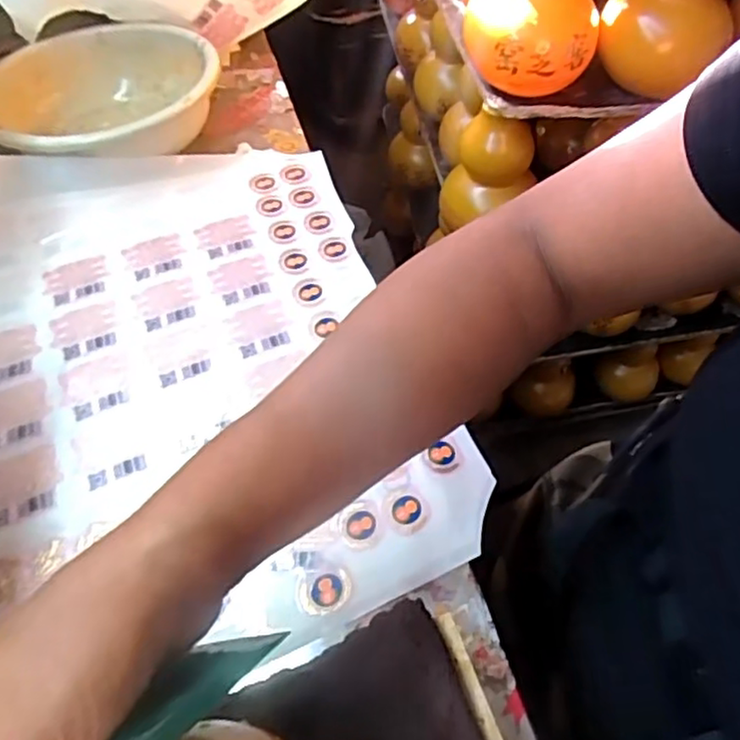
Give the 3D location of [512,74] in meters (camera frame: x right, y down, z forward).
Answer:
(0.106, -0.221, 0.461)

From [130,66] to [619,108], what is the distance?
459 mm

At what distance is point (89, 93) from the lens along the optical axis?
25.30 inches

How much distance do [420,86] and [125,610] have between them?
0.735 metres

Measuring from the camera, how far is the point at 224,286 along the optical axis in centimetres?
50.0

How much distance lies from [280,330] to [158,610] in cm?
26.6

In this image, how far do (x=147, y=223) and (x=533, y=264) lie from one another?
0.360 metres

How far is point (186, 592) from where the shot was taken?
0.776ft

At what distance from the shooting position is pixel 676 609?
0.317 metres

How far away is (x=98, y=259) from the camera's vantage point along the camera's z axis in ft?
1.717

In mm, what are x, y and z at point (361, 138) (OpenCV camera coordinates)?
(-14, -527, 1462)

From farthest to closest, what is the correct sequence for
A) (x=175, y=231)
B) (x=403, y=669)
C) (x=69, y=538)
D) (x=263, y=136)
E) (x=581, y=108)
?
1. (x=263, y=136)
2. (x=175, y=231)
3. (x=581, y=108)
4. (x=69, y=538)
5. (x=403, y=669)

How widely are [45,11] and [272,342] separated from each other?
38.3 centimetres

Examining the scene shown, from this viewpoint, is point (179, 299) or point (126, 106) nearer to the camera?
point (179, 299)

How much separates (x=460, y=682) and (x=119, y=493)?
9.24 inches

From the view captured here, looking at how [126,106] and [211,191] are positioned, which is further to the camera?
[126,106]

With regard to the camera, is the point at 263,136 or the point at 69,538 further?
the point at 263,136

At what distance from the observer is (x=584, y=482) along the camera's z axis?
18.77 inches

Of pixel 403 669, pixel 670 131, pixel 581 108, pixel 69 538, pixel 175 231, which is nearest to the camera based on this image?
pixel 670 131

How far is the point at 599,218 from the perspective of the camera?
0.895 ft

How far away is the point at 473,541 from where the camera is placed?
0.371 m

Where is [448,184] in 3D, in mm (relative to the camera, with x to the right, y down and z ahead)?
(80, -186, 635)

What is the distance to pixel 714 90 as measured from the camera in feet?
0.740
